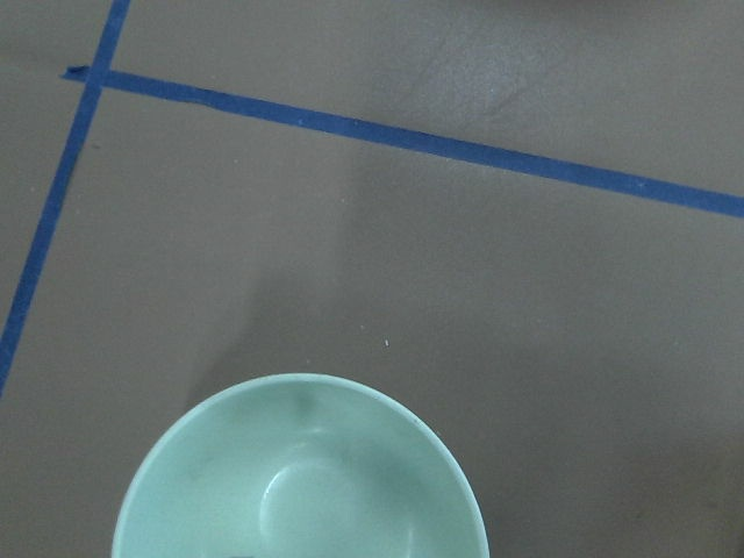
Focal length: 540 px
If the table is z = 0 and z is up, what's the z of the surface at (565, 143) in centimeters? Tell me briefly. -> Measured up from the table, the surface at (565, 143) is at 0.0 cm.
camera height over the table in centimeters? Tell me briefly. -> The camera is 25.7 cm above the table.
